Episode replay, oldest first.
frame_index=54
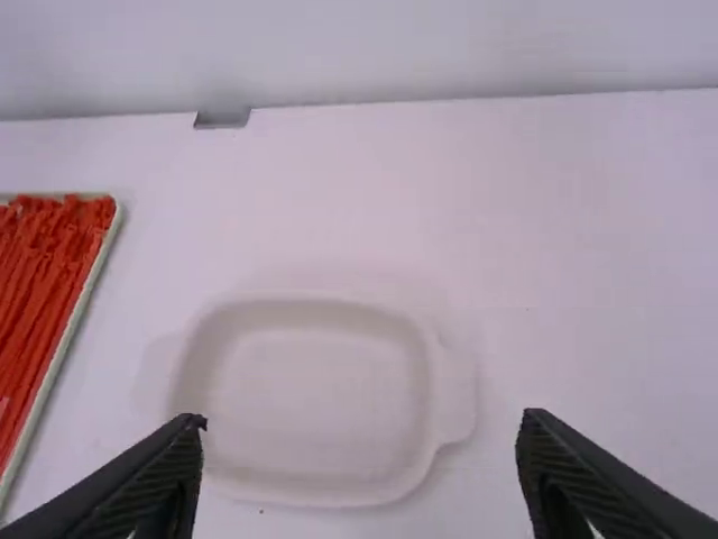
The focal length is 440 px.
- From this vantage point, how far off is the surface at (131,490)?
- Roughly 0.067 meters.
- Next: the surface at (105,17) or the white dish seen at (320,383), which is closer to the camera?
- The white dish seen at (320,383).
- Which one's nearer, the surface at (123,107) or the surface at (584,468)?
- The surface at (584,468).
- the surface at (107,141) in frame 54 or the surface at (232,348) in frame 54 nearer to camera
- The surface at (232,348) in frame 54.
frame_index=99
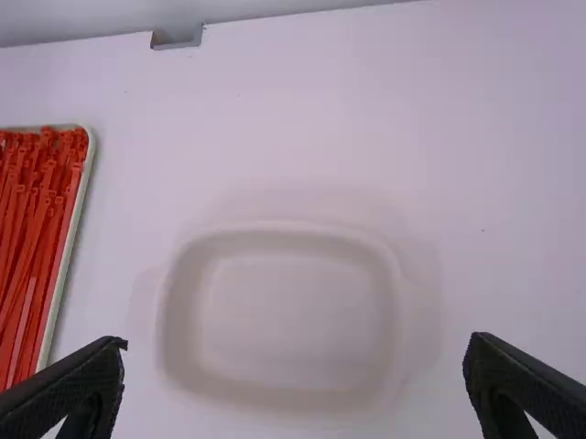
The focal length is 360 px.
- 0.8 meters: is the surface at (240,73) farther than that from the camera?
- No.
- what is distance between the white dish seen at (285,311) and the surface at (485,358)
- Roughly 0.229 meters.
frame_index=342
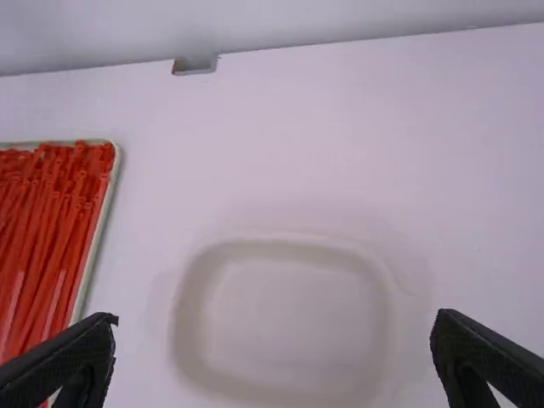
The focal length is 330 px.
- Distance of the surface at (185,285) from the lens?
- Roughly 0.303 meters.
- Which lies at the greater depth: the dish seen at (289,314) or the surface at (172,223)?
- The surface at (172,223).
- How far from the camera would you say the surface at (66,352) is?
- Roughly 0.074 meters.
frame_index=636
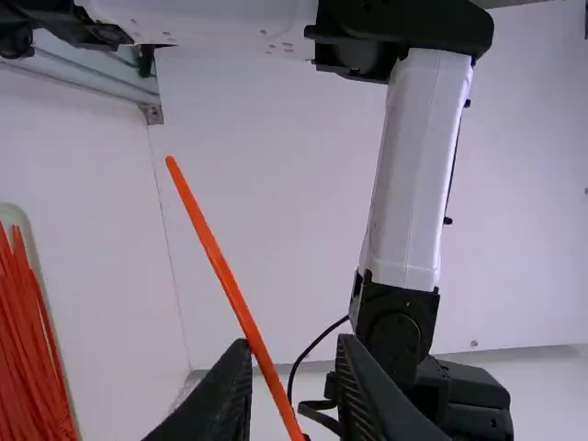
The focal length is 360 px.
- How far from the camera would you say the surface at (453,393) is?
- Roughly 0.275 meters.
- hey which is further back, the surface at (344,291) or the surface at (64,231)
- The surface at (344,291).
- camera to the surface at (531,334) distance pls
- Roughly 0.861 meters.
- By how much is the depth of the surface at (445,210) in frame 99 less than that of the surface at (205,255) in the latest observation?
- 0.541 meters.
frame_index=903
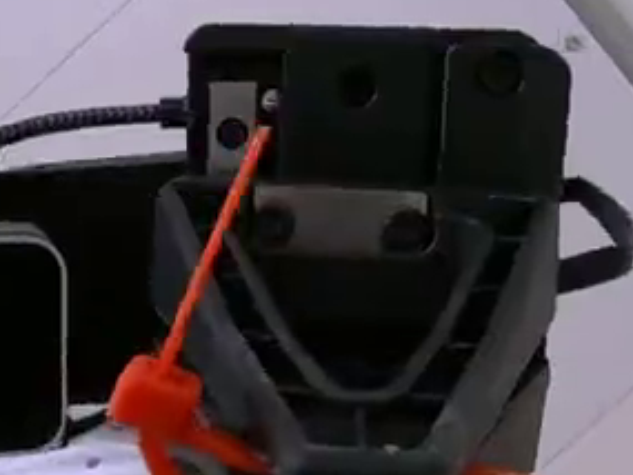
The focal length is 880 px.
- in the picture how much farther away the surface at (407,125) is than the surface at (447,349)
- Roughly 0.043 meters.
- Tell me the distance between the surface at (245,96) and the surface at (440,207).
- Roughly 0.043 meters.
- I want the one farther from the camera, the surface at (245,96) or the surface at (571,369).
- The surface at (571,369).
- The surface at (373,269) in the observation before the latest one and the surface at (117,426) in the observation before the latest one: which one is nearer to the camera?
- The surface at (373,269) in the observation before the latest one.
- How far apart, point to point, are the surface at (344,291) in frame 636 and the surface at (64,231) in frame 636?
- Roughly 0.589 meters.
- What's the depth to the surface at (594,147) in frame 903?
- Roughly 0.866 meters.
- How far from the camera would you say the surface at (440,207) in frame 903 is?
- Roughly 0.140 meters.
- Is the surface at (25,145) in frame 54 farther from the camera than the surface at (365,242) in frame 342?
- Yes.
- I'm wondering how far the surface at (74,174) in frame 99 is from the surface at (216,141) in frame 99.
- Roughly 0.149 meters.
